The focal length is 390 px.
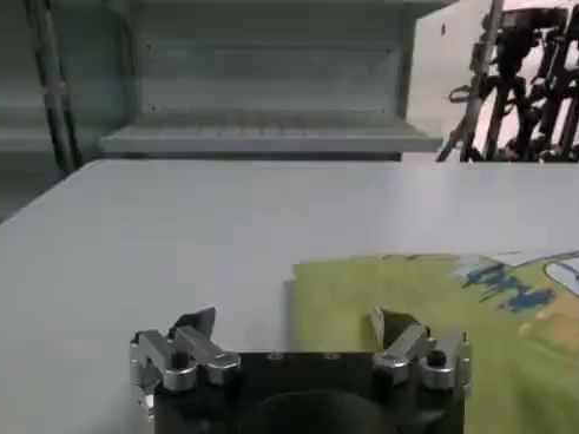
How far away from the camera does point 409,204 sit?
447 mm

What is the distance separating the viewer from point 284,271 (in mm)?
306

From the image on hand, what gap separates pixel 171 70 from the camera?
126.3 cm

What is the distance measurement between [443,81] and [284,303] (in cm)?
133.1

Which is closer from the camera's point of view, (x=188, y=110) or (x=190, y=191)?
(x=190, y=191)

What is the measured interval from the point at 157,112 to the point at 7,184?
59.0 centimetres

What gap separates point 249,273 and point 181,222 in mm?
117

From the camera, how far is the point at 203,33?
123.5 cm

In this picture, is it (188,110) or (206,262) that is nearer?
(206,262)

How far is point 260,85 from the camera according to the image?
1311 mm

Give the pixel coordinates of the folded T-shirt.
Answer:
(484, 320)

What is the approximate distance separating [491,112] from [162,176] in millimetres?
1098

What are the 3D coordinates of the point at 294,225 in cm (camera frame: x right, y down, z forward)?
(0.4, 0.9, 38.7)

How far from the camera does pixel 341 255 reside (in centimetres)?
33.4

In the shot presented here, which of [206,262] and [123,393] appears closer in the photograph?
[123,393]

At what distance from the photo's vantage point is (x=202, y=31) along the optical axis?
1.232 metres

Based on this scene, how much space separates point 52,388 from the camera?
19.2 cm

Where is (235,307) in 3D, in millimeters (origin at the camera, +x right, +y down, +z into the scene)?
(-37, 61, 262)
